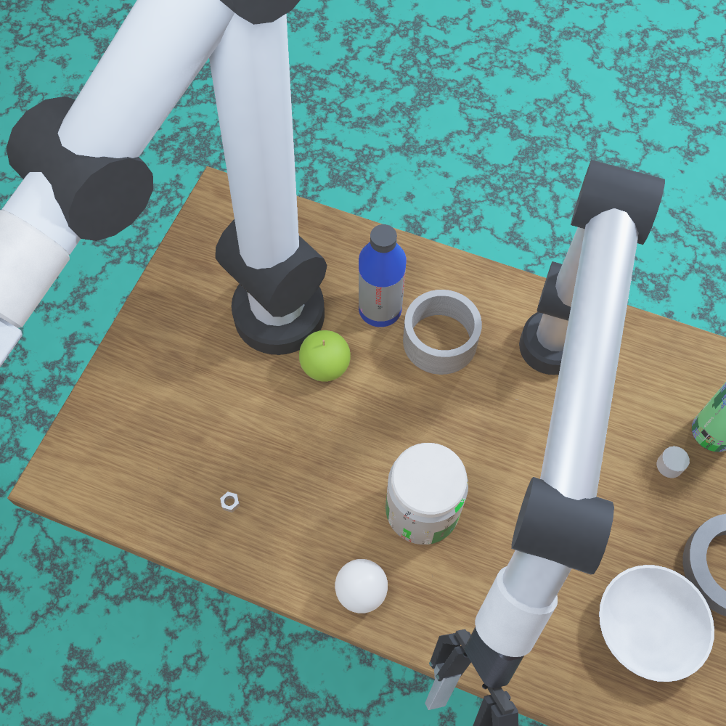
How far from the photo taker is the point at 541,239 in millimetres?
2318

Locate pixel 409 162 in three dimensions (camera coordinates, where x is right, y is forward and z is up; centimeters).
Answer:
(12.6, 242.8, 54.8)

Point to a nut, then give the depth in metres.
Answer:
[227,496], 1.021 metres

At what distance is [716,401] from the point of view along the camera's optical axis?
0.991 metres

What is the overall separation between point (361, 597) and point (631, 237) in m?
0.453

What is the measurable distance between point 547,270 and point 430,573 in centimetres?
142.4

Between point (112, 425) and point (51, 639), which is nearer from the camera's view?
point (112, 425)

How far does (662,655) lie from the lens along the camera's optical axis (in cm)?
94.8

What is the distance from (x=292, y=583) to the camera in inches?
38.76

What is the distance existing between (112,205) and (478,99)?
1.930 metres

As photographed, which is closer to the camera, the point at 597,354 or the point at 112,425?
the point at 597,354

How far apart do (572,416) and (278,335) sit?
1.541 feet

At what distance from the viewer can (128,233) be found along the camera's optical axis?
231.8 cm

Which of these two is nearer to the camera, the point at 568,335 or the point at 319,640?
the point at 568,335

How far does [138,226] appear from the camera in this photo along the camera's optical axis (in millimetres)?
2328

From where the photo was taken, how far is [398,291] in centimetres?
106.8

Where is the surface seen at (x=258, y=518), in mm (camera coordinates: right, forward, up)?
(-120, 1018, -177)

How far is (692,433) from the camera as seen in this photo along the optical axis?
106.2 cm

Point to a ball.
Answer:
(361, 586)
